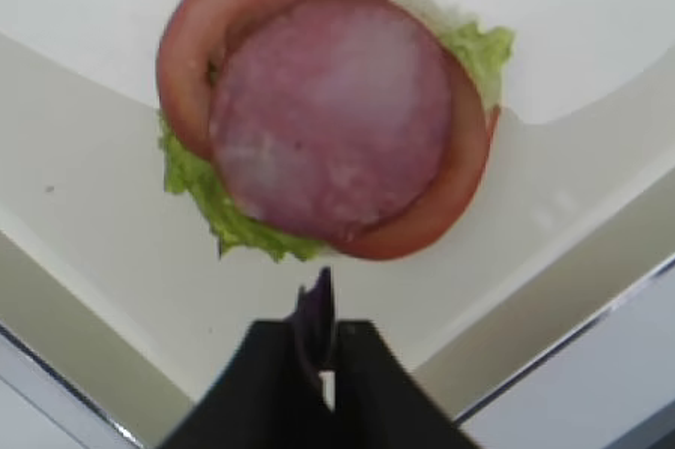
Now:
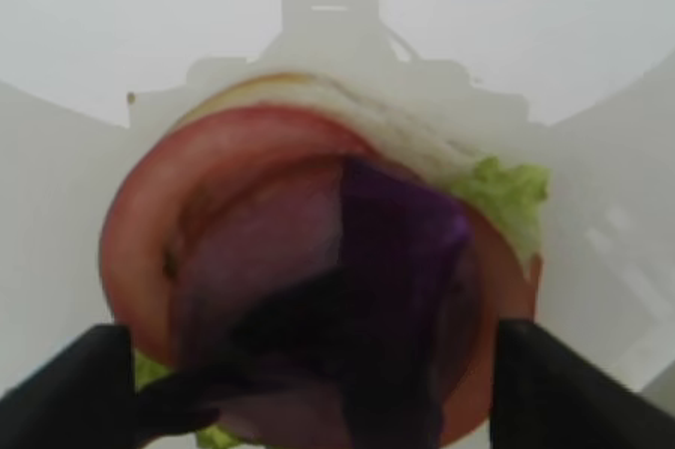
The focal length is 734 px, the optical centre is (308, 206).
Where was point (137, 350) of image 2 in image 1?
[175, 142]
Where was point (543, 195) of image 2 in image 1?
[508, 54]
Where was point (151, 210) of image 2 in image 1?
[203, 21]
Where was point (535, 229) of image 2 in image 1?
[500, 82]
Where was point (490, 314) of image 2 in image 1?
[455, 147]
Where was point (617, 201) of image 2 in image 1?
[566, 83]
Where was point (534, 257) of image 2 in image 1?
[494, 107]
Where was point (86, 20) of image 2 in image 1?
out of view
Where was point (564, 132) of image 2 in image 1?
[533, 19]
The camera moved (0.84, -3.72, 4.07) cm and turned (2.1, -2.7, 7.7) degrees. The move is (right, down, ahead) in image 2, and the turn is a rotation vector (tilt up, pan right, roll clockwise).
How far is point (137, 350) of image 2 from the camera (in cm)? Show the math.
In image 1: (175, 142)
Lens distortion: small
Without the rotation = (175, 142) rotated by (-2.1, 2.7, -7.7) degrees = (205, 185)
Disparity in y = 185 - 350 = -165 px
Pixels from centre = 185 - 206 = -21 px
Depth = (focal length * move down - pixels from centre * move ahead) / disparity = (734 * (-3.72) - (-21) * 4.07) / (-165) = (-2730.48 - (-85.47)) / (-165) = -2645.01 / (-165) = 16.0 cm
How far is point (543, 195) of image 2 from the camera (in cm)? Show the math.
In image 1: (508, 54)
Lens distortion: small
Without the rotation = (508, 54) rotated by (-2.1, 2.7, -7.7) degrees = (523, 52)
Disparity in y = 52 - 195 = -143 px
Pixels from centre = 52 - 206 = -154 px
Depth = (focal length * move down - pixels from centre * move ahead) / disparity = (734 * (-3.72) - (-154) * 4.07) / (-143) = (-2730.48 - (-626.78)) / (-143) = -2103.7 / (-143) = 14.7 cm
